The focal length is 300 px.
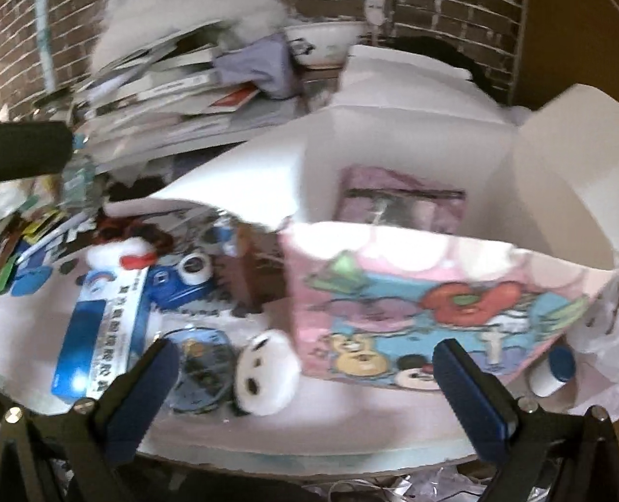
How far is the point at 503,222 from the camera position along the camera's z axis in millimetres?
212

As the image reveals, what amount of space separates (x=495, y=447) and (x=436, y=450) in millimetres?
135

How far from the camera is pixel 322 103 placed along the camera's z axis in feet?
1.039

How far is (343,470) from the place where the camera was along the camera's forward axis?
151 mm

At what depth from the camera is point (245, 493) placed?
21.9cm

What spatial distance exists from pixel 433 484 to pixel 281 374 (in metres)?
0.673

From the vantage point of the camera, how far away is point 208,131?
0.317m

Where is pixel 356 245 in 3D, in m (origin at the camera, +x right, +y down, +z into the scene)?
(0.017, -0.002, 0.107)

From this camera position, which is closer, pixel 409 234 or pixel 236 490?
pixel 409 234

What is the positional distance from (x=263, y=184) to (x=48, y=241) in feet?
1.224

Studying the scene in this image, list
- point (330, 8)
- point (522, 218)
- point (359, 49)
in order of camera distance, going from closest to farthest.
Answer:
point (522, 218), point (359, 49), point (330, 8)

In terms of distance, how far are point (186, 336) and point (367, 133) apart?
0.664ft

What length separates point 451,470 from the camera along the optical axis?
519mm

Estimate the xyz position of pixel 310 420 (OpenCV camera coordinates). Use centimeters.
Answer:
(0.1, 11.2, 17.6)

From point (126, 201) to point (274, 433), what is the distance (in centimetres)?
30.5

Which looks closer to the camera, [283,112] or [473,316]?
[473,316]

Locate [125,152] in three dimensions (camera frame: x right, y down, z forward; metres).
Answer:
(-0.243, -0.132, 0.328)

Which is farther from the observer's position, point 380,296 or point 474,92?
point 474,92

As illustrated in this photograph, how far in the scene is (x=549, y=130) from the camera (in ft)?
0.503

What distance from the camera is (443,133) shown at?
19.9 cm

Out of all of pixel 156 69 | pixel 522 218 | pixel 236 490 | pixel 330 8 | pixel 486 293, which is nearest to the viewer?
pixel 486 293

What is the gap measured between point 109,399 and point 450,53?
517 mm

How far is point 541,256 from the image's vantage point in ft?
0.277
